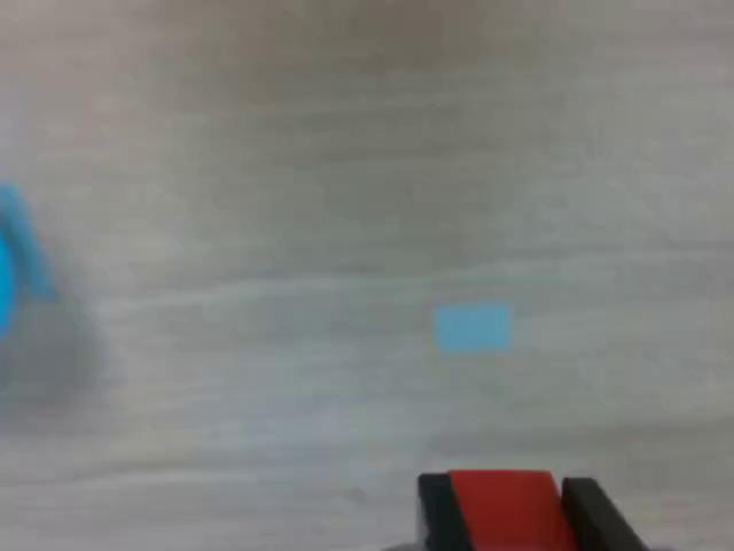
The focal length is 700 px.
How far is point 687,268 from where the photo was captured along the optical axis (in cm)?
25.0

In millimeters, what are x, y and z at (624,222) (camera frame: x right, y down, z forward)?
(89, -19, 243)

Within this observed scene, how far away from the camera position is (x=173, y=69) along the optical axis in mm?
225

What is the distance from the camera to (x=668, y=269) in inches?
9.85

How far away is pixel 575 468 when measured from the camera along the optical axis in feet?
0.943

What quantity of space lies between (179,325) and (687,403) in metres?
0.197

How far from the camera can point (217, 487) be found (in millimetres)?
298

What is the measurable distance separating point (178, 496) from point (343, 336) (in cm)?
10.6

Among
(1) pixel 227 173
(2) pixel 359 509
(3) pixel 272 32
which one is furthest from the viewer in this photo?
(2) pixel 359 509

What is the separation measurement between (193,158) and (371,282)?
0.248ft

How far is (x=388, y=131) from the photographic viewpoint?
0.232 metres

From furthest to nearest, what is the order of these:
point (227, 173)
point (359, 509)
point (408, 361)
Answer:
point (359, 509) > point (408, 361) > point (227, 173)

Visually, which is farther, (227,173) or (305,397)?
(305,397)

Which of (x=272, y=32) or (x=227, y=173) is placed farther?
(x=227, y=173)

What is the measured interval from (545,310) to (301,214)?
0.316 ft

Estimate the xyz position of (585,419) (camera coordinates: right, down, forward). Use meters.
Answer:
(0.086, 0.056, 0.278)

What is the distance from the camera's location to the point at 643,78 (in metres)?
0.223

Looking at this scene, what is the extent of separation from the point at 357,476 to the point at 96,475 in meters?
0.110

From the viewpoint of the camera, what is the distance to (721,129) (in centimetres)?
22.9

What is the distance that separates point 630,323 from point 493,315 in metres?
0.050

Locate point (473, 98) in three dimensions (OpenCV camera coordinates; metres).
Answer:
(0.035, -0.058, 0.227)

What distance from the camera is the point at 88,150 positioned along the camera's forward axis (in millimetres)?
238

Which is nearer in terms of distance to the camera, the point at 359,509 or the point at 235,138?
the point at 235,138
